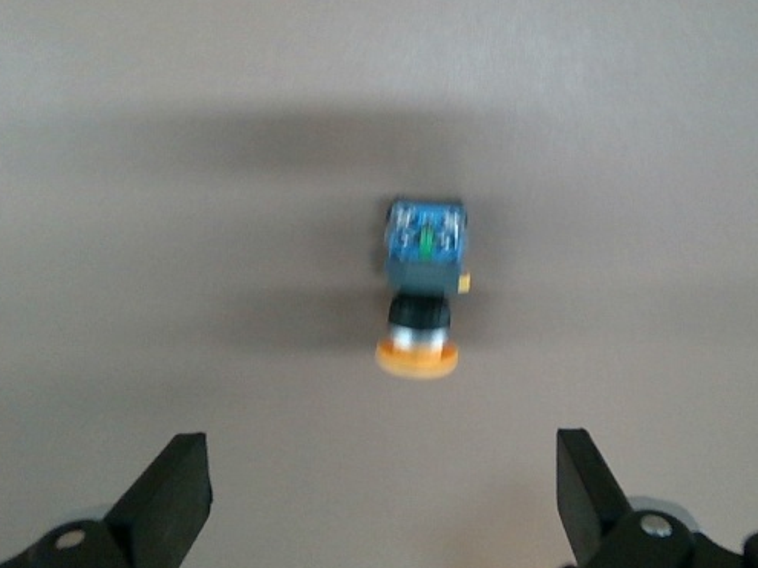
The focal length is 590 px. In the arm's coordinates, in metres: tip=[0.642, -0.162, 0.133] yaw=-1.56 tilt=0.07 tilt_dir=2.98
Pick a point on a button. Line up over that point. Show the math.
Button: pixel (421, 285)
Where the gripper would land: (398, 311)
Error right in the picture ≈ 0.011 m
Error up in the picture ≈ 0.012 m
Picture right, in the arm's axes = (cos(yaw), sin(yaw)) = (cos(-1.56), sin(-1.56)) = (0.011, -1.000)
Picture up, in the arm's axes = (-sin(yaw), cos(yaw)) = (1.000, 0.011)
Move = error right × picture right + error up × picture up = 0.011 × (0.011, -1.000) + 0.012 × (1.000, 0.011) = (0.012, -0.011) m
Goal = tip + move = (0.642, -0.162) + (0.012, -0.011) = (0.654, -0.173) m
Length of the move = √(0.012² + (-0.011)²) = 0.016 m
Lined up already (within 0.02 m)? 0.016 < 0.02, so yes
